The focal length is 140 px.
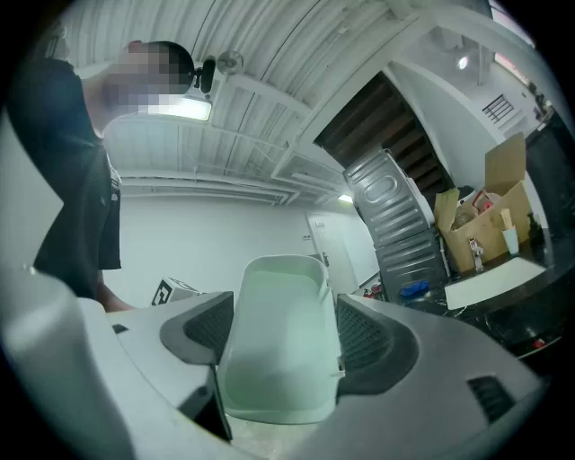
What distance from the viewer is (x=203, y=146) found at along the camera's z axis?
1.48 meters

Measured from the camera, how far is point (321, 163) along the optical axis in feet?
6.68

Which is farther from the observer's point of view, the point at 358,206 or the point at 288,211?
the point at 288,211

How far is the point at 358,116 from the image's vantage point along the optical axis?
1309mm

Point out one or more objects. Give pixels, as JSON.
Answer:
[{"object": "soap dish", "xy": [275, 309]}]

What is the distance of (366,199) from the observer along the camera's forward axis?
112.9 cm

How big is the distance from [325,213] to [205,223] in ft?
9.20

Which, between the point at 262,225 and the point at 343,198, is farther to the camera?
the point at 343,198

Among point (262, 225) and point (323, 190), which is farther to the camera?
point (323, 190)

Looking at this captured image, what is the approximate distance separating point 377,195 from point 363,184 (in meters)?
0.18

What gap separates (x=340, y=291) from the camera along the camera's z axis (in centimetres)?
265.4

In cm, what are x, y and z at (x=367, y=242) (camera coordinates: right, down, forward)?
(266.1, 45.8, 411.0)

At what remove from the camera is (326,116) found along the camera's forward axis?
1.27m

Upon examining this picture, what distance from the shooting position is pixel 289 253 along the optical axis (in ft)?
7.79

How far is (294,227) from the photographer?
2.70 m

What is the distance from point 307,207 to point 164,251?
2.87 m

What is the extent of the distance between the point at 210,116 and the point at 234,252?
1680 mm

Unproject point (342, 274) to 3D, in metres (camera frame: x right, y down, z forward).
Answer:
(1.283, 1.060, 2.895)
